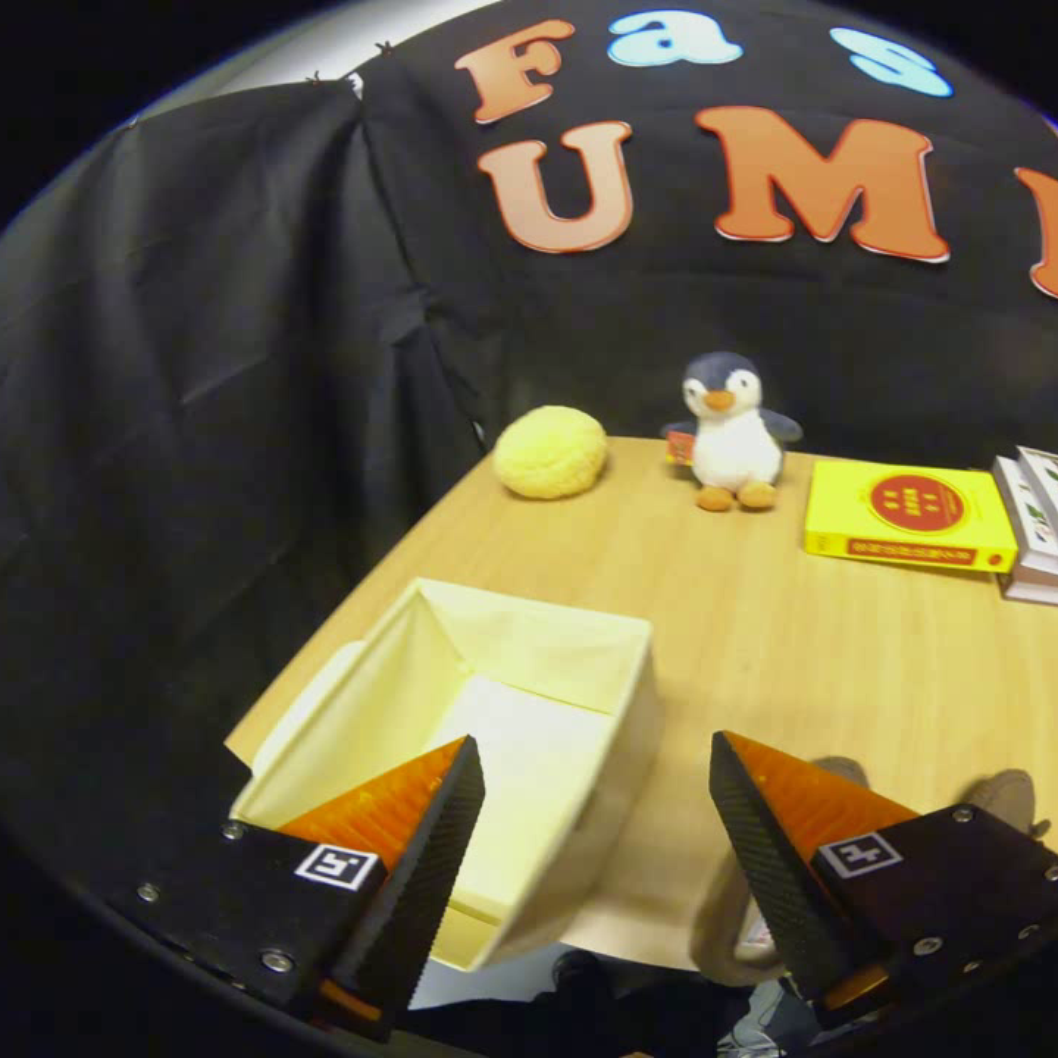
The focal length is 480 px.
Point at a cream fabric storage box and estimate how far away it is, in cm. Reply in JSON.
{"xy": [572, 647], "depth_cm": 31.8}
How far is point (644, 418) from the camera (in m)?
0.93
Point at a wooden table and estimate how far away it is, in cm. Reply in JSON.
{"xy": [895, 661], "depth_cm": 38.4}
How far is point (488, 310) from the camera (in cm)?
91.6
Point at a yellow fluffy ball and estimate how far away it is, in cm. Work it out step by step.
Pixel: (550, 451)
Edge pixels: (490, 453), (609, 453)
Size in the image = 609 - 490 = 119 px
Actual size ≈ 16.9 cm
Distance from the camera = focal length × actual size / size in the image = 480 × 16.9 / 119 = 68.2 cm
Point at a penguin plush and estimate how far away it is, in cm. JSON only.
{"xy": [731, 434], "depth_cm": 58.9}
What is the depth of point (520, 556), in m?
0.62
